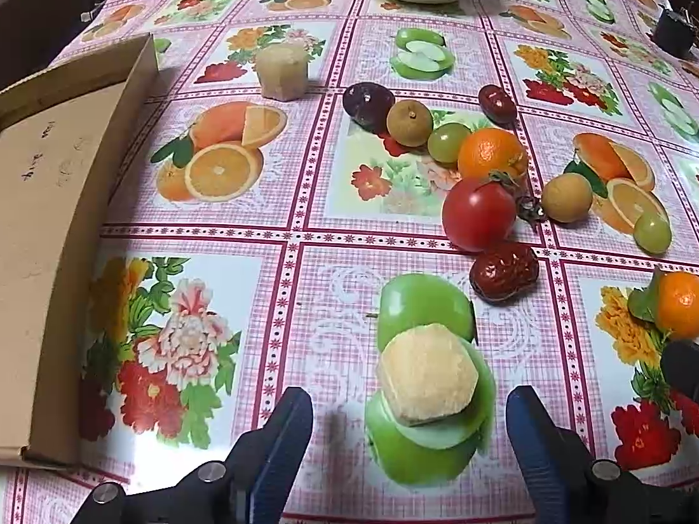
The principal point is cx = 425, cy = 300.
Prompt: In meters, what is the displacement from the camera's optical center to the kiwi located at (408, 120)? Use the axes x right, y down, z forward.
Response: (0.000, -0.090, 0.190)

